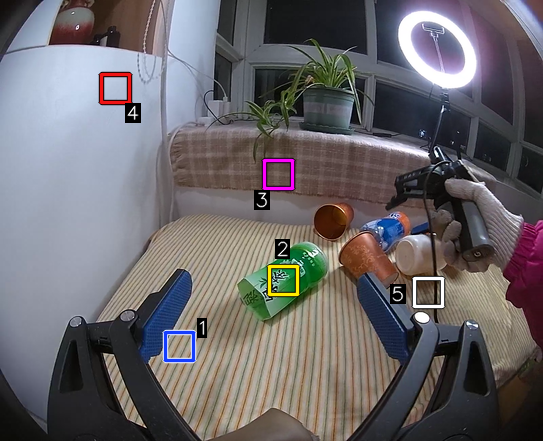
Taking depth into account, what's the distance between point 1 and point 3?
14.3 in
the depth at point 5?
10.4 in
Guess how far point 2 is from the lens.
9.3 in
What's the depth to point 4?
9.3 in
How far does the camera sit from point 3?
17.2 in
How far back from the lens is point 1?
7.6 in
